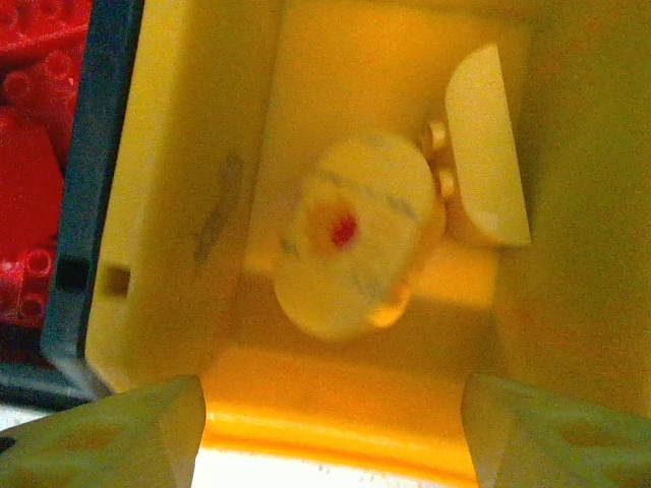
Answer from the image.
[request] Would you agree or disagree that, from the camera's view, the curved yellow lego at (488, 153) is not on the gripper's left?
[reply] agree
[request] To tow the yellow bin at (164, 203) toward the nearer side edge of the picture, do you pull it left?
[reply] yes
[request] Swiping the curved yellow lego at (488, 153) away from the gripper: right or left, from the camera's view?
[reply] right
